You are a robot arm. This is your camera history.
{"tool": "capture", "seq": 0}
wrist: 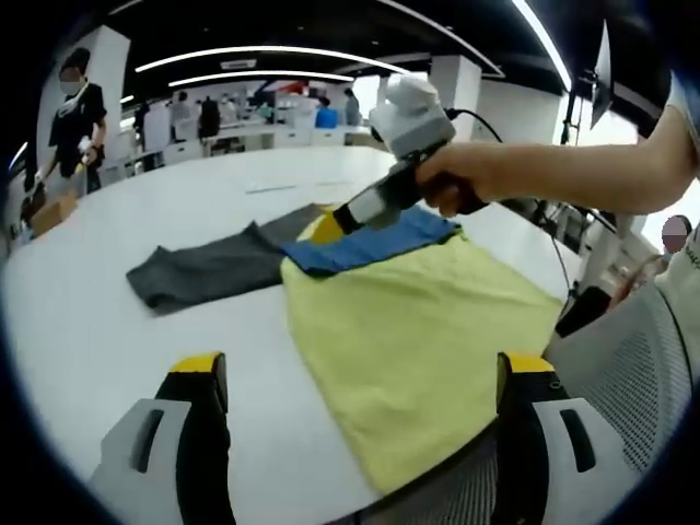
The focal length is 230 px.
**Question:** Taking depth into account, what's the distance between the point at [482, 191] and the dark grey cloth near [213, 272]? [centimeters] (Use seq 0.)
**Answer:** Roughly 30.9 cm.

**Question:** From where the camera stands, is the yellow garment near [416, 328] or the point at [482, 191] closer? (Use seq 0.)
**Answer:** The point at [482, 191].

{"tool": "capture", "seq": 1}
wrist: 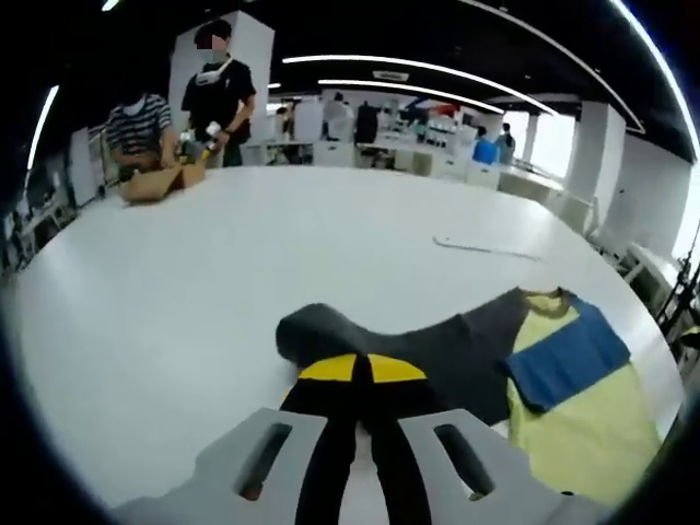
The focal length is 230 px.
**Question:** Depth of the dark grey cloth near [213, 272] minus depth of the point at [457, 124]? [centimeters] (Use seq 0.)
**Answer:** Roughly -315.7 cm.

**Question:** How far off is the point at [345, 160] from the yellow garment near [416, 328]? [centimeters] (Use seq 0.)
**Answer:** Roughly 77.5 cm.

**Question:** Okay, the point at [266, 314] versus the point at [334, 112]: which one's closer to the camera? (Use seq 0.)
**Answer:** The point at [266, 314].

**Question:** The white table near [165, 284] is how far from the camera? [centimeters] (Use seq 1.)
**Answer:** Roughly 27.7 cm.

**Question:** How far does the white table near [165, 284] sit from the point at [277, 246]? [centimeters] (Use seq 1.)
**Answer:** Roughly 21.3 cm.

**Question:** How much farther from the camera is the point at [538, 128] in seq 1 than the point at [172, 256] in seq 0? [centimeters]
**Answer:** 336.4 cm.

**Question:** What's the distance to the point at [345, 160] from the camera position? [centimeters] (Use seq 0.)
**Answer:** Roughly 84.4 cm.

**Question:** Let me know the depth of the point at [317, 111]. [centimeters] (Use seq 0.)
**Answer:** Roughly 217.1 cm.

